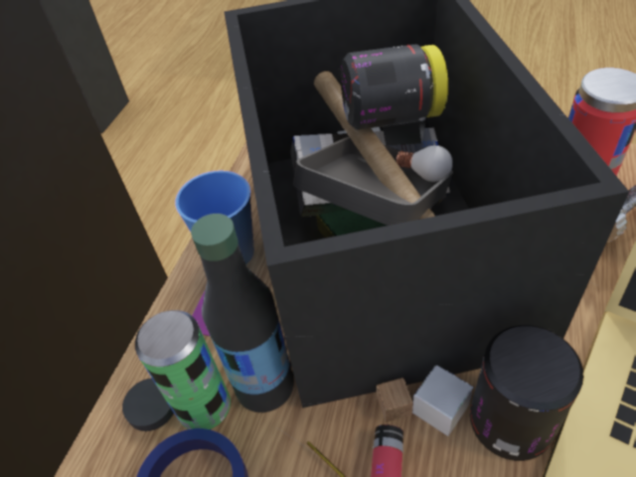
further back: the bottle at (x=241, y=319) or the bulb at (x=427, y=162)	the bulb
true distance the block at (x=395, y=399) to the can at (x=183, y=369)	19.4 cm
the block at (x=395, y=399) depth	51.4 cm
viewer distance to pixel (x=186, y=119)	213.3 cm
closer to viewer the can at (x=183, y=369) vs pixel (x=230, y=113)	the can at (x=183, y=369)
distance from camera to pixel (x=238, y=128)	206.7 cm
